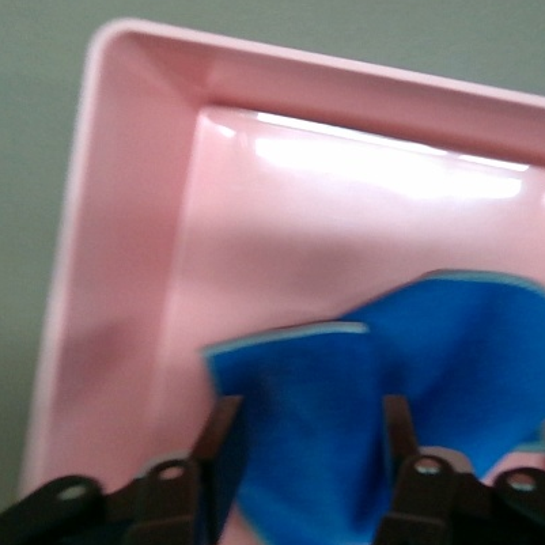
My fingers vs the blue cloth @ x=461, y=343: how far apart, left to right (inches)? Return JSON. Positive means left.
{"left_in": -3}

How far does the TCP still need to travel forward to reach the level of the pink plastic bin @ x=258, y=186 (inches)? Return JSON.
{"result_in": 5}

What distance separates the blue cloth @ x=461, y=343 from the camera (inches)? Return JSON.
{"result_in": 10}

how to center the jaws on the pink plastic bin @ x=258, y=186? left or right, up or down, how much
(Unit: inches) Return JSON. Use signs: + is left and down.
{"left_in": 1, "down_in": -3}

